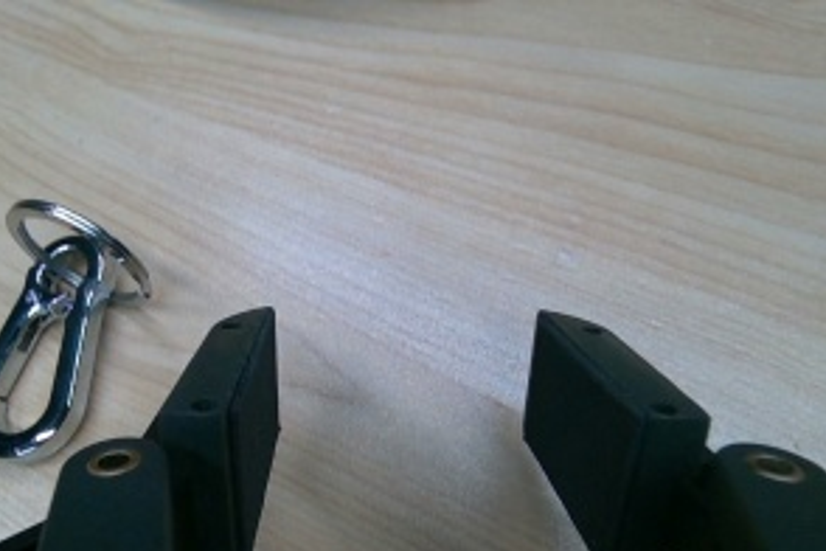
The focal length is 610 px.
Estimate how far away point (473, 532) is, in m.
0.11
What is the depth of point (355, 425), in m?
0.12
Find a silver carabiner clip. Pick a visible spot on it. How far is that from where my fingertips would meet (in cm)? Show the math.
Where the fingertips would meet: pixel (401, 372), depth: about 11.2 cm
Silver carabiner clip: pixel (71, 288), depth: about 12.9 cm
Ahead = object depth - fingertip depth = 12.9 - 11.2 = 1.7 cm
Right of the fingertips: about -6.8 cm
Down from the fingertips: about -1.7 cm
Straight-line distance = sqrt(ahead^2 + right^2 + down^2) = sqrt(1.7^2 + (-6.8)^2 + (-1.7)^2) = 7.2 cm
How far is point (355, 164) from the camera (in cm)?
14.3
